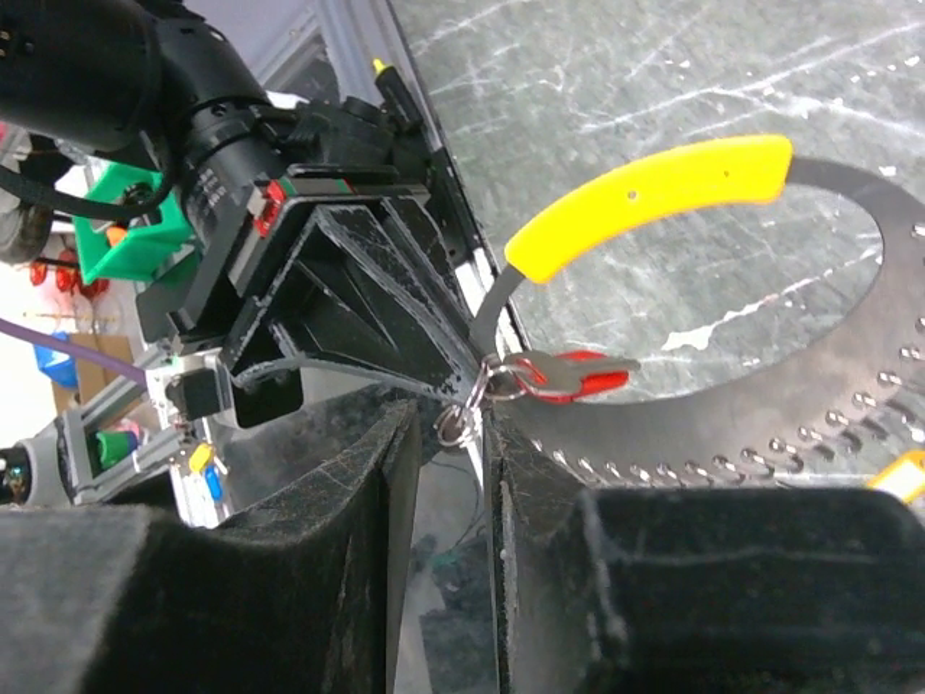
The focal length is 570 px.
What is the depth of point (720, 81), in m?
0.424
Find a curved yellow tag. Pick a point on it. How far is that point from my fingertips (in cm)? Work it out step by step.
Where the fingertips would meet: at (461, 407), depth: about 14.9 cm
Curved yellow tag: at (733, 169), depth: about 14.8 cm
Forward = object depth - fingertip depth = 14.8 - 14.9 = -0.1 cm
Right of the fingertips: about 7.1 cm
Down from the fingertips: about -6.2 cm
Total distance = sqrt(forward^2 + right^2 + down^2) = sqrt((-0.1)^2 + 7.1^2 + (-6.2)^2) = 9.4 cm
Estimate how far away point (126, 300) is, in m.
2.491
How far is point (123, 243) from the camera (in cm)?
74.0
